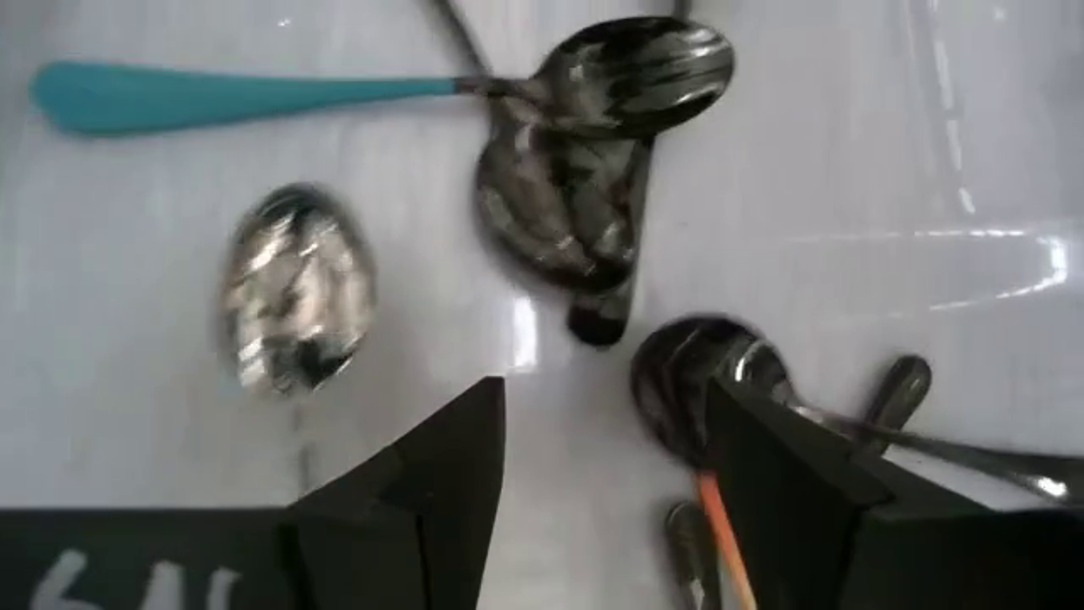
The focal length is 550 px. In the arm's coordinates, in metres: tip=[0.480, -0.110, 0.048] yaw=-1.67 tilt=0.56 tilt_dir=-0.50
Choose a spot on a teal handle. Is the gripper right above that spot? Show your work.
Teal handle: at (99, 99)
Where the gripper would land: (542, 398)
Gap right in the image ≈ -0.114 m
Gap up in the image ≈ 0.071 m
Image right, in the arm's axes = (cos(yaw), sin(yaw)) = (cos(-1.67), sin(-1.67)) = (-0.099, -0.995)
Image up, in the arm's axes = (-sin(yaw), cos(yaw)) = (0.995, -0.099)
Move = gap right × image right + gap up × image up = -0.114 × (-0.099, -0.995) + 0.071 × (0.995, -0.099) = (0.082, 0.106) m
New position = tip + move = (0.480, -0.110) + (0.082, 0.106) = (0.562, -0.004) m
Distance to move = √(0.082² + 0.106²) = 0.134 m
Lined up (within 0.02 m)? 0.134 ≥ 0.02, so no
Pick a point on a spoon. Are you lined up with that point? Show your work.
Spoon: at (298, 287)
Where the gripper would land: (542, 398)
Gap right in the image ≈ -0.066 m
Gap up in the image ≈ 0.028 m
Image right, in the arm's axes = (cos(yaw), sin(yaw)) = (cos(-1.67), sin(-1.67)) = (-0.099, -0.995)
Image up, in the arm's axes = (-sin(yaw), cos(yaw)) = (0.995, -0.099)
Move = gap right × image right + gap up × image up = -0.066 × (-0.099, -0.995) + 0.028 × (0.995, -0.099) = (0.034, 0.063) m
New position = tip + move = (0.480, -0.110) + (0.034, 0.063) = (0.514, -0.047) m
Distance to move = √(0.034² + 0.063²) = 0.072 m
Lined up (within 0.02 m)? 0.072 ≥ 0.02, so no
